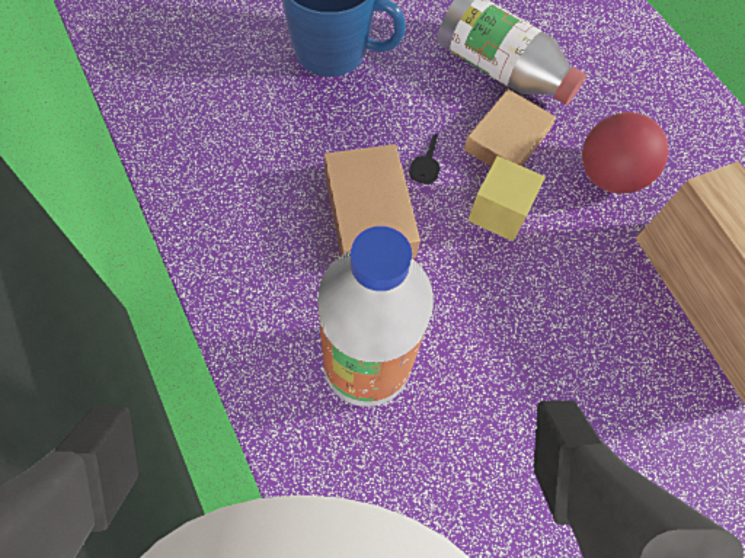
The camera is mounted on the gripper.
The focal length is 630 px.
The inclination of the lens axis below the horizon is 65 degrees.
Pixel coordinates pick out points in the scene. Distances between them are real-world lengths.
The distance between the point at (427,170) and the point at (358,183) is 7.2cm.
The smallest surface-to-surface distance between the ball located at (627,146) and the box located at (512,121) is 3.4cm.
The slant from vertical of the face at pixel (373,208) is 90 degrees.
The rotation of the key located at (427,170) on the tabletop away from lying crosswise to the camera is 72 degrees.
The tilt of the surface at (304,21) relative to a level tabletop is 88 degrees.
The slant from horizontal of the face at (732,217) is 0 degrees.
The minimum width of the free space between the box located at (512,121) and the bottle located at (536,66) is 0.5cm.
